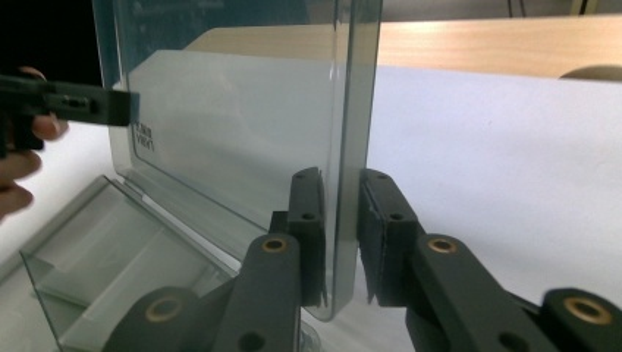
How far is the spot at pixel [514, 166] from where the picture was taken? 15.8 cm
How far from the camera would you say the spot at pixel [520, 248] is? 13.3 cm
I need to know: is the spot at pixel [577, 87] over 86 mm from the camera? Yes
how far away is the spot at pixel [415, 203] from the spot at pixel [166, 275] 13.4 cm
